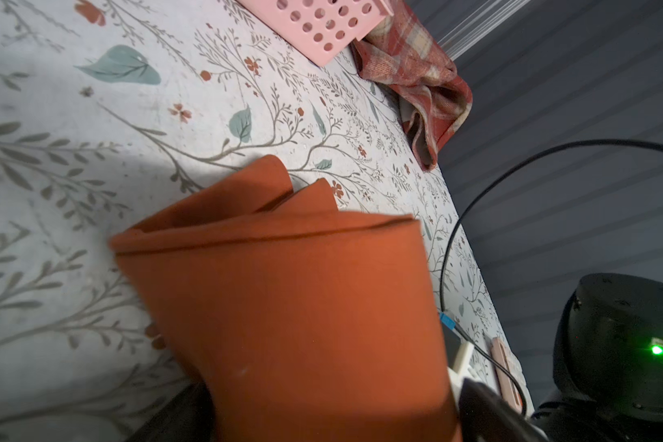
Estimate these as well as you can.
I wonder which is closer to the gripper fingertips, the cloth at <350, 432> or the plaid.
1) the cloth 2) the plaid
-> 1) the cloth
